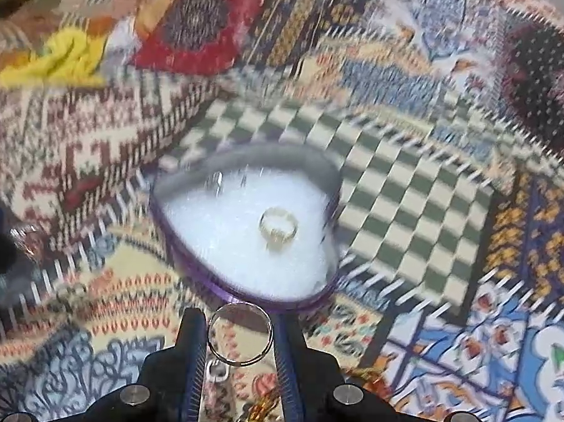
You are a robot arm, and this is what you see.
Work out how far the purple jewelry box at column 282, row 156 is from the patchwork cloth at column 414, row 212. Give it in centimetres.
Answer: 8.8 centimeters
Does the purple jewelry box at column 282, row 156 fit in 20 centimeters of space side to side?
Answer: yes
